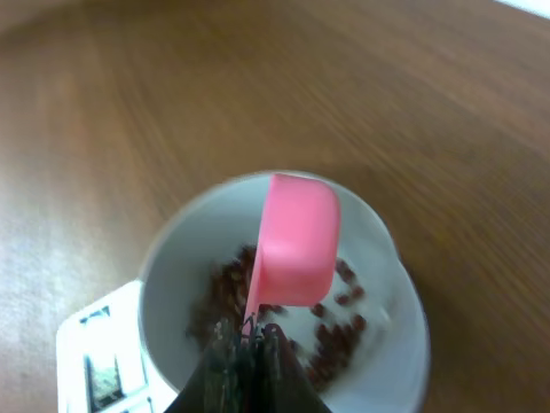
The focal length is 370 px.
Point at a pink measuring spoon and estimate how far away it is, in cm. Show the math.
Pixel: (300, 213)
Endpoints: (287, 304), (309, 179)
Apparent span = √((309 − 287)² + (304 − 179)²) = 127 px
Real span ≈ 4.1 cm
Distance = focal length × real span ÷ apparent span = 370 × 4.1 ÷ 127 = 11.9 cm
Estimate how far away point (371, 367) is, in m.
0.174
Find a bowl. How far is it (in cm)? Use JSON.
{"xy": [382, 384], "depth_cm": 17.1}
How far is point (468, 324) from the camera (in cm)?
21.5
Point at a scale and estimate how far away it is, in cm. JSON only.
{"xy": [110, 379], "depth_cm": 22.5}
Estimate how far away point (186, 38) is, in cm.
52.9
